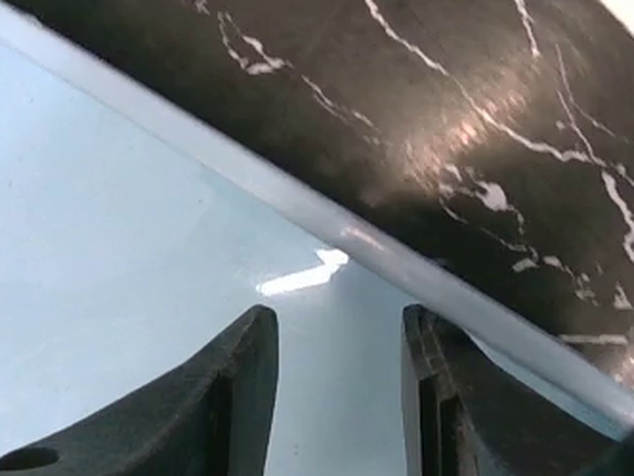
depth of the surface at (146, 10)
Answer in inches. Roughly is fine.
Depth: 8 inches.
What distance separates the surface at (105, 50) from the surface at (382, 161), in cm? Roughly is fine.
roughly 8 centimeters
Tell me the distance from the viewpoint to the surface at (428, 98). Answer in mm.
About 191 millimeters from the camera.
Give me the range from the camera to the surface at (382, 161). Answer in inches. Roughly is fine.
Depth: 8 inches.
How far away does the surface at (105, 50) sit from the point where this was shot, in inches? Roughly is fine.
The surface at (105, 50) sits about 8 inches away.
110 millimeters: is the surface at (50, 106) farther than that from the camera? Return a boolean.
True
